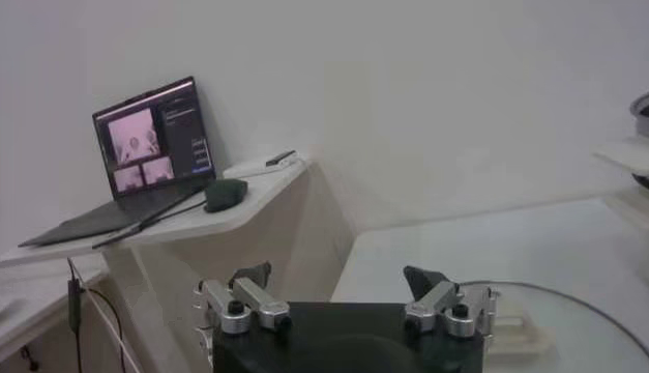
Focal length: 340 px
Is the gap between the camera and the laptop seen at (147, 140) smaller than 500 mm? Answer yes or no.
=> no
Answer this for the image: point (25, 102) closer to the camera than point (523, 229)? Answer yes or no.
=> no
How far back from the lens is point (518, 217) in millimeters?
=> 643 mm
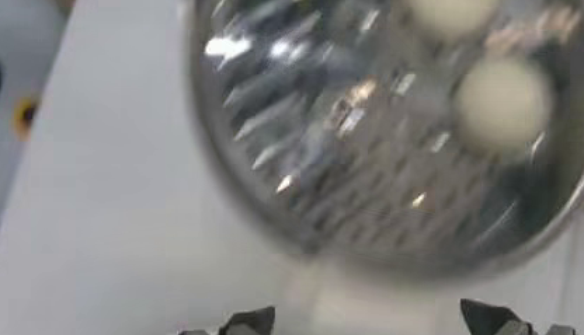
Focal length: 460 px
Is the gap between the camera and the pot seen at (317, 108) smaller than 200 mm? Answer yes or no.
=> no
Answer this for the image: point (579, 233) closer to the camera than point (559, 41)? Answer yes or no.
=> no
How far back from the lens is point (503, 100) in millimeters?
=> 321 mm
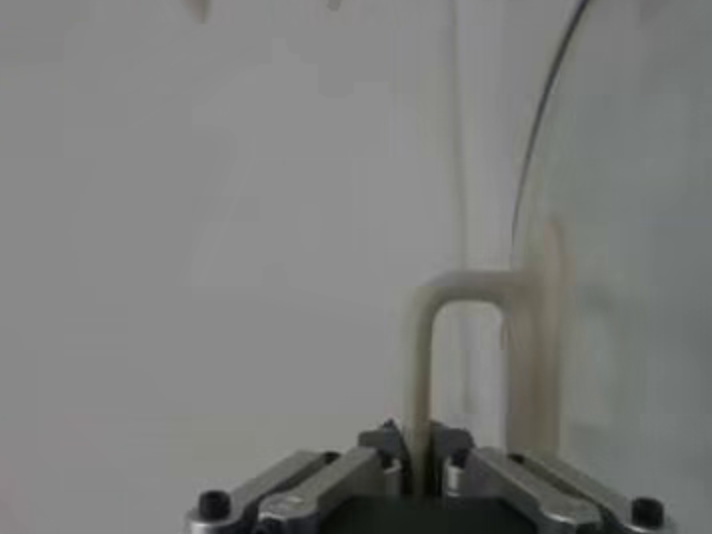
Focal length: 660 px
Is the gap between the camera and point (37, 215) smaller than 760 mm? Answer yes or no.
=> yes
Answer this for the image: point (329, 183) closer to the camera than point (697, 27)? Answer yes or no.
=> no
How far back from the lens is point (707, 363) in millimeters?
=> 232 mm
